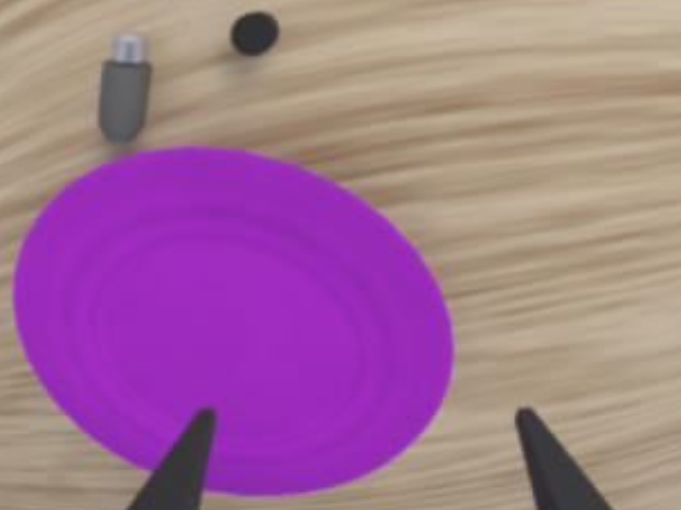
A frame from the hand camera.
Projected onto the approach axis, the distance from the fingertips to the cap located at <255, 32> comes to 11 cm.
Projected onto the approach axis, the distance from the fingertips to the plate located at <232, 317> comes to 12 cm.
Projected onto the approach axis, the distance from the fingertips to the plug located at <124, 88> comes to 10 cm.
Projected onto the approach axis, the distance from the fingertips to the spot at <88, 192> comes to 11 cm.
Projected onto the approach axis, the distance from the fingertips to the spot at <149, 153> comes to 11 cm.
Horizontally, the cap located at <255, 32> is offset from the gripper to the left.
